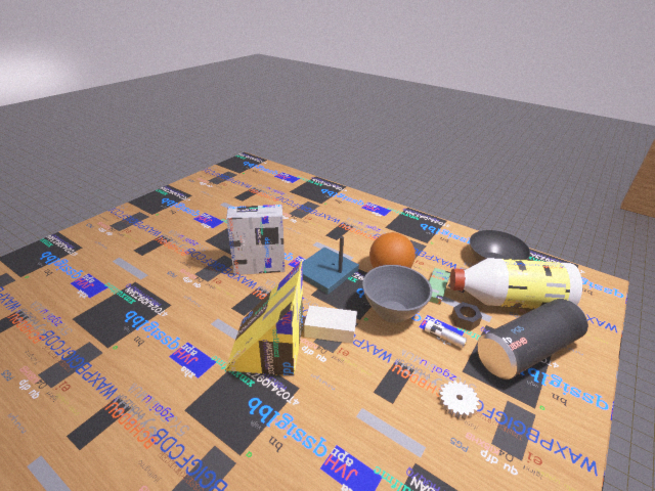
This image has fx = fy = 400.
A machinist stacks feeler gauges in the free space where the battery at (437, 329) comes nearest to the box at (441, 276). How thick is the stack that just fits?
1.8 inches
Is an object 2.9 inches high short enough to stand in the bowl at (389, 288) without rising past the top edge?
No
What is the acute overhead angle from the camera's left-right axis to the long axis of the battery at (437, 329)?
36°
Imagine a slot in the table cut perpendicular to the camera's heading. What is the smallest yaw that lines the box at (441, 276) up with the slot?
65°
